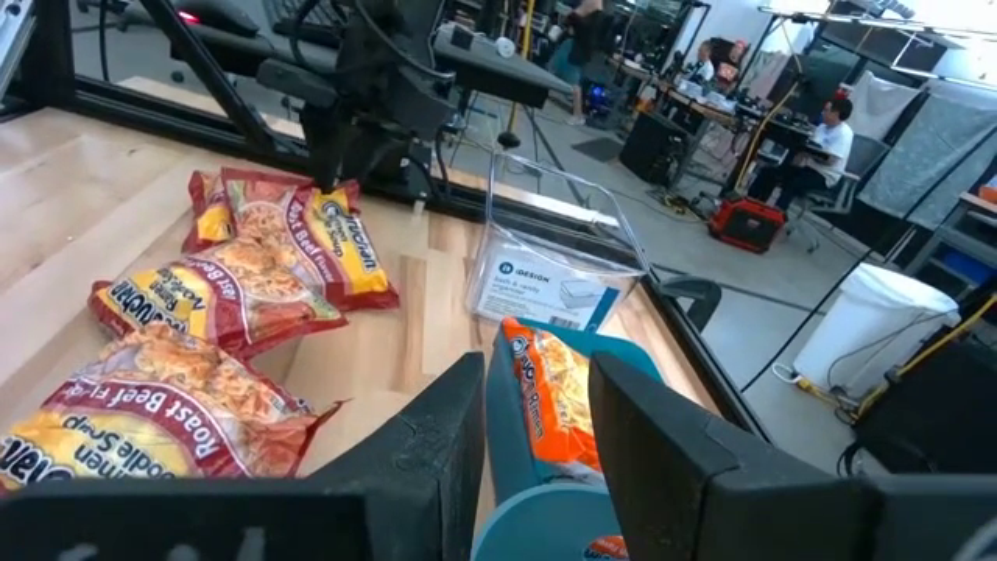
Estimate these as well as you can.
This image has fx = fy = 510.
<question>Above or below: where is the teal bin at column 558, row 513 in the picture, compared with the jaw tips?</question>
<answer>The teal bin at column 558, row 513 appears below the jaw tips in the picture.</answer>
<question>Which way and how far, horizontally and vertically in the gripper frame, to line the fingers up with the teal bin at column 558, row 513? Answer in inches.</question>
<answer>It's 0.5 inches right and 3.6 inches down.</answer>
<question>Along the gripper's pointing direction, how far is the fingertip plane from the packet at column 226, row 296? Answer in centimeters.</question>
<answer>It's 18.5 centimeters.</answer>
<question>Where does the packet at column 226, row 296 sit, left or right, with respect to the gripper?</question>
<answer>Confirmed: left.</answer>
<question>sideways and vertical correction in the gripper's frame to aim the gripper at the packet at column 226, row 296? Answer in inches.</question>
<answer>It's 6.9 inches left and 2.3 inches down in the gripper's frame.</answer>
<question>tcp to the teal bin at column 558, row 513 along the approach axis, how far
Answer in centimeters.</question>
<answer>5.1 centimeters along the approach axis.</answer>
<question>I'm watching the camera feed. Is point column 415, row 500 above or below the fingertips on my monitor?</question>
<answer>Point column 415, row 500 appears below the fingertips in the picture.</answer>
